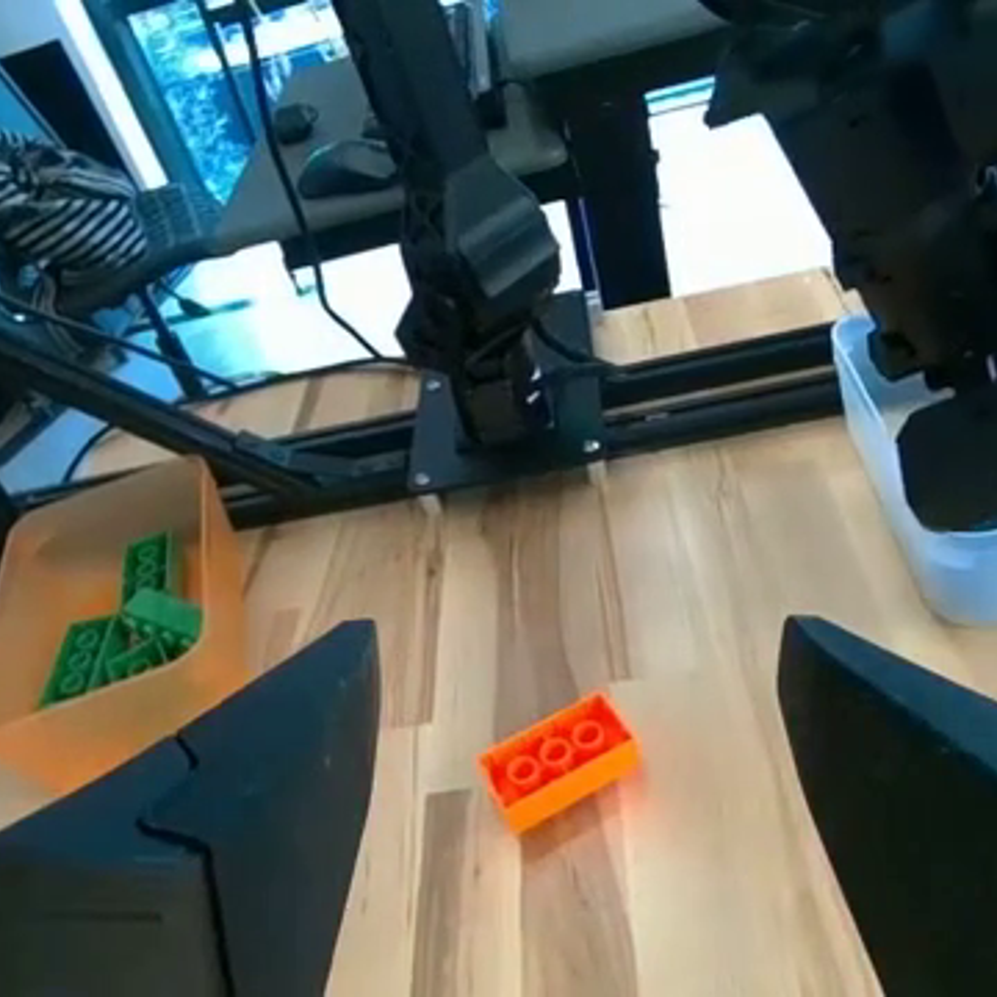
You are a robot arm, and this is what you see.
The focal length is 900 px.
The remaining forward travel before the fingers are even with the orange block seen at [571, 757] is 23 centimeters.
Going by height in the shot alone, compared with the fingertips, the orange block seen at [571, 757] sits lower.
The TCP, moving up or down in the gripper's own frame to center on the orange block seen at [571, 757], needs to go 19 centimeters down.
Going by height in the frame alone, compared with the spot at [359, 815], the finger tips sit higher.
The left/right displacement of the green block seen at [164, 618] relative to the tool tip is 20 centimeters to the left.
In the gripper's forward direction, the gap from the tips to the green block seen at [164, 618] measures 35 centimeters.
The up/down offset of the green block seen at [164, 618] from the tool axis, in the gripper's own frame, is 19 centimeters down.
